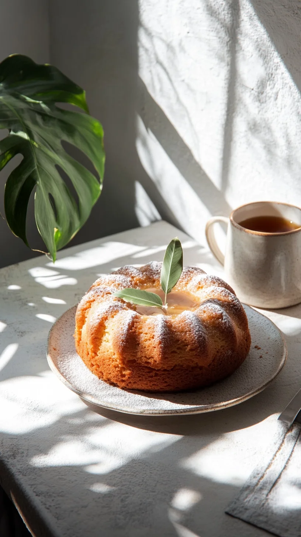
Input: the depth at the spot at pixel (200,114)? Answer in mm. Roughly is fine. Digits only.
Output: 1045
Input: Figure out the depth difference between the spot at pixel (266,215) and the closer speckled white plate located at (179,402)
Answer in mm. Roughly is fine. Digits only.
Output: 197
Input: Tell me the distance from the camera to the pair of green leaves located at (165,279). Answer in mm. Roughly is fine. Digits only.
Output: 805
Input: what depth is the golden brown cake crust located at (162,335) at
Answer in mm. Roughly is fine. Digits only.
Output: 750
Input: The golden brown cake crust located at (162,335) is how far from the green leaf garnish located at (171,266)? Answer in mm. Roughly is fine. Digits only.
Output: 87
Input: Tell me how far into the scene the green leaf garnish located at (171,266) sits, measured from the camera. Answer in mm. Roughly is fine. Digits only.
Output: 807
Input: Need depth of the spot at pixel (69,361) from the camera. Answer in mm. Roughly is fine. Digits only.
Output: 797
Input: Report the point-to-point distance between the speckled white plate located at (179,402) and the spot at pixel (266,215). Answer in mm. Roughly is fine. Digits only.
Output: 293
